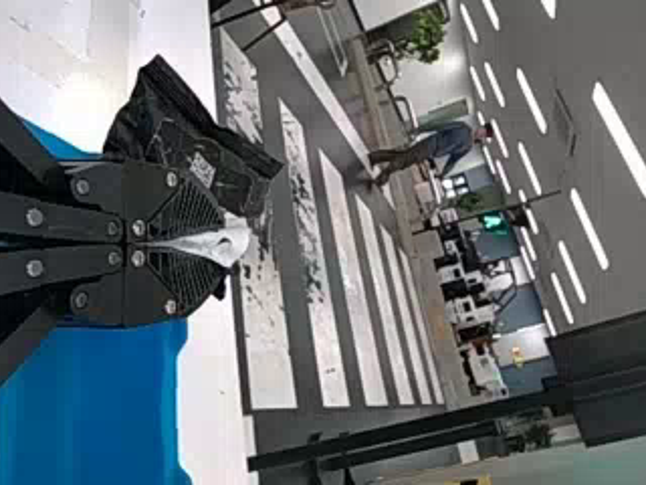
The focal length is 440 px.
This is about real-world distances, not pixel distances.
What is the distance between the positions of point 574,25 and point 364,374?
3880 mm

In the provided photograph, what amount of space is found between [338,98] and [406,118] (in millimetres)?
1960

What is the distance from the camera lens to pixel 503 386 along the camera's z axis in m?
6.934

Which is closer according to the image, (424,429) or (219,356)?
(219,356)

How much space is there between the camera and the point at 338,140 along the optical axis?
4.805m

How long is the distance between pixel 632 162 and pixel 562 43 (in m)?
1.591

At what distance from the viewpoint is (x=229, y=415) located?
460 millimetres

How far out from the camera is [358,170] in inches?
206.54

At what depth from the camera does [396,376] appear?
397.9cm

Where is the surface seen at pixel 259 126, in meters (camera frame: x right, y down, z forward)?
(-0.400, -0.745, 2.850)

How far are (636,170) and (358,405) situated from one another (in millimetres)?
3183

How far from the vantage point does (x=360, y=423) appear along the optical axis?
112.76 inches

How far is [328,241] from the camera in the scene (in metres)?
3.409

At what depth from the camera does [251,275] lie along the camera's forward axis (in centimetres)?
217.5

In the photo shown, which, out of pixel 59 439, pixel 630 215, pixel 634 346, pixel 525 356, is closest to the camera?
pixel 59 439

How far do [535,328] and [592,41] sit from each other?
4.547m

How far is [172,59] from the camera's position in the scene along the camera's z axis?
0.582 m

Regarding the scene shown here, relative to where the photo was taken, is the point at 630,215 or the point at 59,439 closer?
the point at 59,439

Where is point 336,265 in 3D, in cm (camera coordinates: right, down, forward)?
(10.9, 18.0, 340.6)

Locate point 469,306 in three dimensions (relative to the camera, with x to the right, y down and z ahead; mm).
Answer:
(2469, 1073, 7191)

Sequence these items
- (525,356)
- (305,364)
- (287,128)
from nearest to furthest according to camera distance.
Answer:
(305,364) < (287,128) < (525,356)

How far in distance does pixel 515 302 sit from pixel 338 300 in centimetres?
485.8
